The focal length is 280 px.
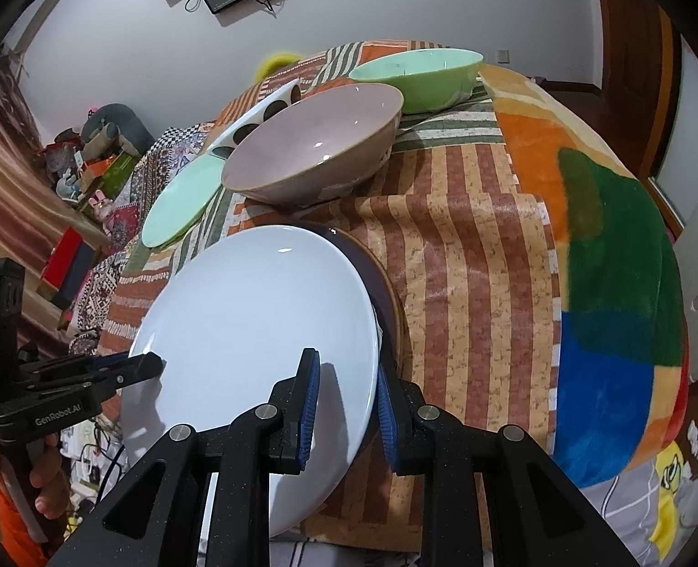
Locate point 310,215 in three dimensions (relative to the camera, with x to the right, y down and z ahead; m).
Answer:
(-0.028, -0.050, 0.202)

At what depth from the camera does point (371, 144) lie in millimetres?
155

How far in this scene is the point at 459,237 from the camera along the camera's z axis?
0.479 ft

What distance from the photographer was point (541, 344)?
120 mm

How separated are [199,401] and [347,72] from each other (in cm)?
65.9

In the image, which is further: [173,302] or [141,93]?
[141,93]

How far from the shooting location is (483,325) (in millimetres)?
137

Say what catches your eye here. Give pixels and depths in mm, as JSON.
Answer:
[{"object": "green bowl", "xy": [418, 78], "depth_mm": 186}, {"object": "dark plate", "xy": [382, 289], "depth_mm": 145}]

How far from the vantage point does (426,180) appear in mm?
185

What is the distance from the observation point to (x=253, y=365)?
148 mm

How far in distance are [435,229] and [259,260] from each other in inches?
4.25

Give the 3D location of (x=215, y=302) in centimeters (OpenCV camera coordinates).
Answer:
(-9.0, 1.2, 17.6)

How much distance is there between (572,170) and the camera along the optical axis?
0.149 metres

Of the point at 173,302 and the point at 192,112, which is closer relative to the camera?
the point at 173,302

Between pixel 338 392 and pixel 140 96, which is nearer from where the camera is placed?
pixel 338 392

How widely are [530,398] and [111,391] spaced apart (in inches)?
9.66

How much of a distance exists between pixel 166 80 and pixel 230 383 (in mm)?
1779

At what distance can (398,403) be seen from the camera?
83mm
